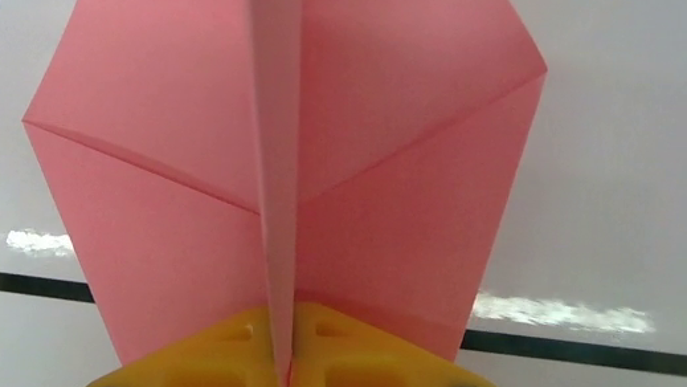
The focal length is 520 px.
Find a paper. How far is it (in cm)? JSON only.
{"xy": [324, 146], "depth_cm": 9.6}
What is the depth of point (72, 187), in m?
0.104
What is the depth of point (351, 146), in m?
0.096
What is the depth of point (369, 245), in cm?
9.6
